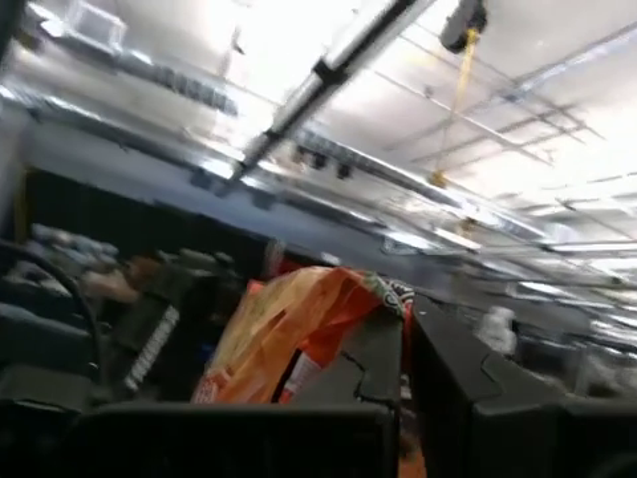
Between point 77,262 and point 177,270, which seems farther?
point 77,262

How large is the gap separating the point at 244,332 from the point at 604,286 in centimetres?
625.6

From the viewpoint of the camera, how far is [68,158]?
196.23 inches

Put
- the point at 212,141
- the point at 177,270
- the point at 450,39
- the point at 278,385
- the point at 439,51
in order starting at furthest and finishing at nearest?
the point at 212,141 > the point at 439,51 > the point at 450,39 > the point at 177,270 > the point at 278,385

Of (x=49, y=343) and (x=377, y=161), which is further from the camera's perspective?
(x=377, y=161)

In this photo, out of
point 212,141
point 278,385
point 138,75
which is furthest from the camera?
point 212,141

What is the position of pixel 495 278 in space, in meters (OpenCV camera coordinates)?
(2.403, 0.531, 5.622)

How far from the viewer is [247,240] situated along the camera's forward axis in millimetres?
5162

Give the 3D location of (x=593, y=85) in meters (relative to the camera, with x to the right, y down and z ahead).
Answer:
(1.889, -1.053, 2.778)

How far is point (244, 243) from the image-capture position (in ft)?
16.889

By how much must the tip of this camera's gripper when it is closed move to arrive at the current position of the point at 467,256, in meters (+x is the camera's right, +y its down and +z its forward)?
(1.985, 0.222, 5.492)

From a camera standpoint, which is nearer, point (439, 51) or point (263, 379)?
point (263, 379)

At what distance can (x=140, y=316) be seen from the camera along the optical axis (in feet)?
1.443

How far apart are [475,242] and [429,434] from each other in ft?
18.987

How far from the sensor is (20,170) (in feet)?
15.759

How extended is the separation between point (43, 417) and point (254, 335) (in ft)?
0.594

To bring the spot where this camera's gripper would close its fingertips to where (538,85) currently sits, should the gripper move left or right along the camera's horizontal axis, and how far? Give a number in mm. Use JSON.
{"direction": "right", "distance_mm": 1558}

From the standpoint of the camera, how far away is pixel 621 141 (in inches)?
127.29

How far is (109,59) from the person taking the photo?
373.6 cm

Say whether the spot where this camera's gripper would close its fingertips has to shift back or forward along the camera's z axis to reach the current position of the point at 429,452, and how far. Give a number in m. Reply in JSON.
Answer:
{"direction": "back", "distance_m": 0.031}

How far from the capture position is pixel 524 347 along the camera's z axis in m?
4.979

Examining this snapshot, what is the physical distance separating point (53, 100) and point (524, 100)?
4.746 m

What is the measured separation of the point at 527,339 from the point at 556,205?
5.503 ft

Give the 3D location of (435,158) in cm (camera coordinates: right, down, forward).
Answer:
(124.2, -84.5, 443.8)

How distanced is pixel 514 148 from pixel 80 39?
12.242 ft

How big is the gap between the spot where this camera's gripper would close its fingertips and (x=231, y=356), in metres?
0.047

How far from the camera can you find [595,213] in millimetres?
4437
